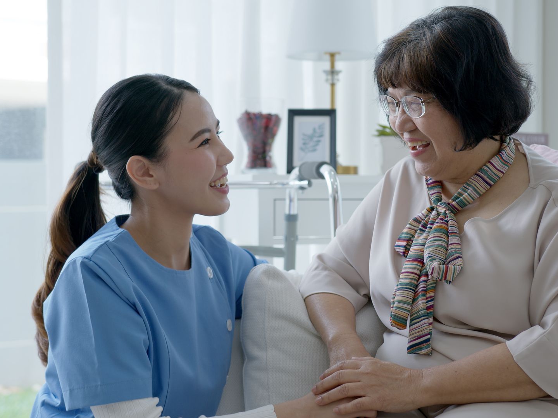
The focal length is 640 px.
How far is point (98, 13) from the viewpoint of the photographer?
95.8 inches

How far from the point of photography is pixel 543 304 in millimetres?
1037

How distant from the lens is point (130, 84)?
3.89 ft

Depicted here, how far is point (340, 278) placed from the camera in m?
1.35

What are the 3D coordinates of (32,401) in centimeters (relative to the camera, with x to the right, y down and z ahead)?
(-96, 75, 252)

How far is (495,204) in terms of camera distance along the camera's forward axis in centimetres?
116

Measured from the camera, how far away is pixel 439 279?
3.69 feet

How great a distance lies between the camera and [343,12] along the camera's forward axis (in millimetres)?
2444

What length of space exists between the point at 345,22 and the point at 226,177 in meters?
1.37

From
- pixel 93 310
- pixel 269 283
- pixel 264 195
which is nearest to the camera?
pixel 93 310

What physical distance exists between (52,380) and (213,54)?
1.81 metres

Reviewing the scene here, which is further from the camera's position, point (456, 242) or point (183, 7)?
point (183, 7)

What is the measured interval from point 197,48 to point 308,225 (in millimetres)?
839

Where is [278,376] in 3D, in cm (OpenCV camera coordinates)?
(0, 32, 122)

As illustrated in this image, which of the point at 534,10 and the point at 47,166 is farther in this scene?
the point at 534,10

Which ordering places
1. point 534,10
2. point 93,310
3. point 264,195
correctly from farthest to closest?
point 534,10
point 264,195
point 93,310

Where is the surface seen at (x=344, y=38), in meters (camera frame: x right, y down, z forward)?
(0.25, -0.65, 2.44)

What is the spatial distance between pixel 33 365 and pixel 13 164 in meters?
0.77

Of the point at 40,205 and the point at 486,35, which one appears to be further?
the point at 40,205

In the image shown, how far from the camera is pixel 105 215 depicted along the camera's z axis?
1428mm

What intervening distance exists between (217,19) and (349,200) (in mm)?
923

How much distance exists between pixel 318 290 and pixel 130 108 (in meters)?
0.52

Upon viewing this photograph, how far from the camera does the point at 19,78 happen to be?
246 centimetres
